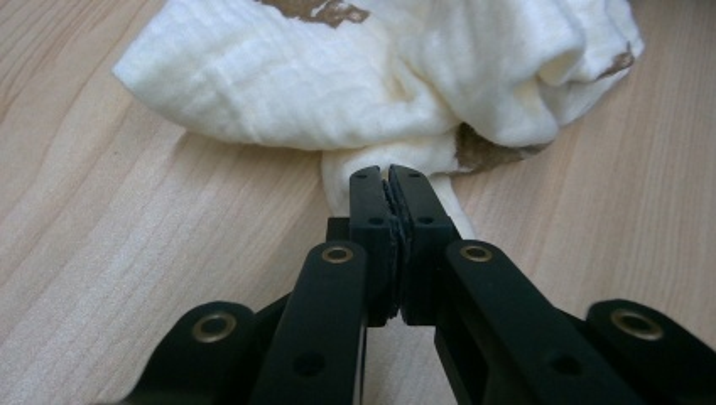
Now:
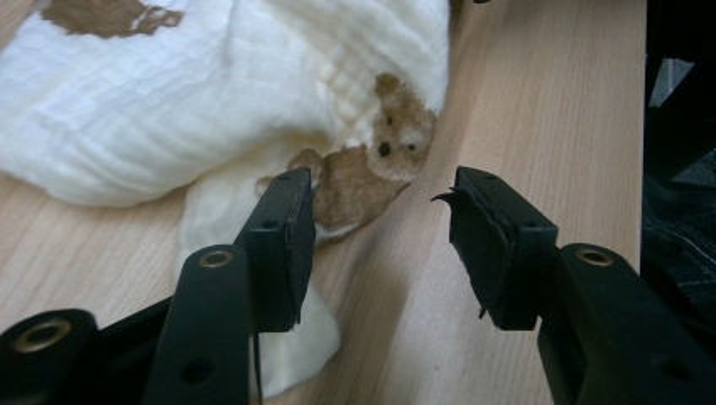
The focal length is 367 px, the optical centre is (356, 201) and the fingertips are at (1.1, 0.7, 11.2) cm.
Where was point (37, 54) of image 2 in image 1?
[224, 5]
